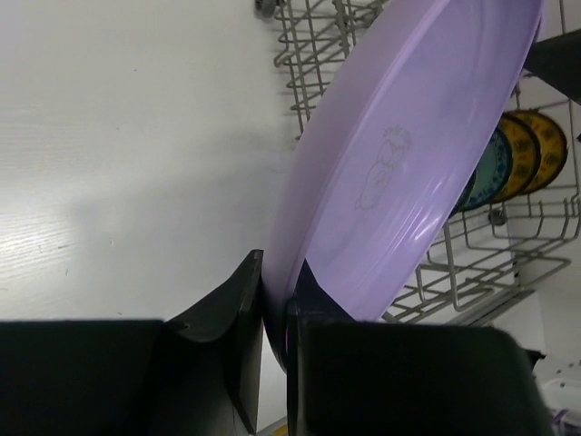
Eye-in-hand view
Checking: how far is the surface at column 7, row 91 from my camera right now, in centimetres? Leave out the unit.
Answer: 34.1
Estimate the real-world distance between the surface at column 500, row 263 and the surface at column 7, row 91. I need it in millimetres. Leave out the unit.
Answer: 863
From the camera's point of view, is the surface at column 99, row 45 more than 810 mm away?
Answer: No
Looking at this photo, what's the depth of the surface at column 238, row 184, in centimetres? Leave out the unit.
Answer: 46.0
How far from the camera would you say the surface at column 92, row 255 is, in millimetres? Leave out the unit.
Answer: 376
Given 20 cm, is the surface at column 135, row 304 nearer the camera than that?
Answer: No
